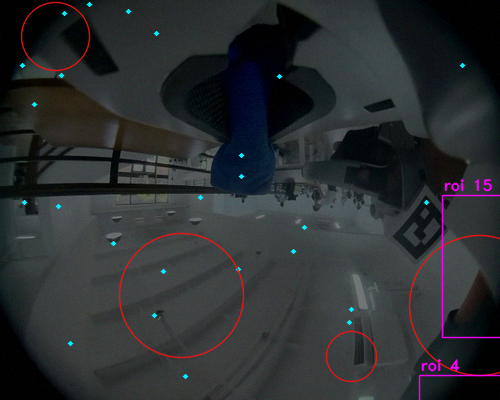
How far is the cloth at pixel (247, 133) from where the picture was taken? 0.3 feet
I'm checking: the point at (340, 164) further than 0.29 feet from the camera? Yep
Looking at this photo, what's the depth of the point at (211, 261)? 12.9 feet
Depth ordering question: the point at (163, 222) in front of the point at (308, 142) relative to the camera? Nope
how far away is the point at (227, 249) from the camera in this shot 15.9 feet
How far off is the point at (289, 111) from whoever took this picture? 0.2 feet
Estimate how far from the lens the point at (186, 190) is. 3.3 feet
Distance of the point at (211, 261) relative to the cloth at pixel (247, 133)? 15.3 feet
